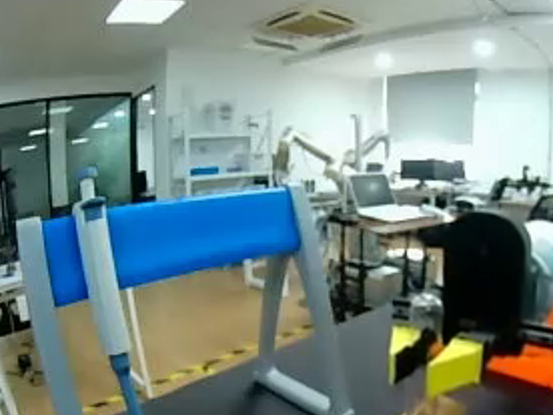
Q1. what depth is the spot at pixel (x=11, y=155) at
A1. Estimated at 4.86 metres.

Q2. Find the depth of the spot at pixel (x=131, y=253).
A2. I'd say 0.35 metres.

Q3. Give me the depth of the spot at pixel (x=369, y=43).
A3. 4.53 metres, roughly.

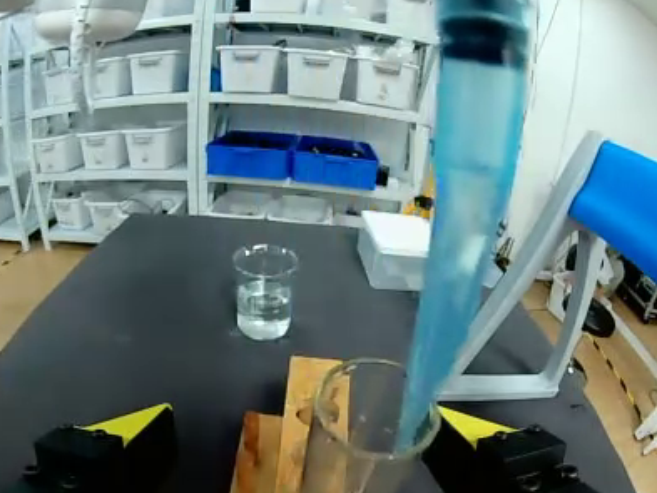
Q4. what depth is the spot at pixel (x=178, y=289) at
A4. Estimated at 0.42 metres.

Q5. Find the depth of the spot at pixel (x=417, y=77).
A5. I'd say 1.89 metres.

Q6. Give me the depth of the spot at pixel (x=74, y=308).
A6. 0.35 metres, roughly.

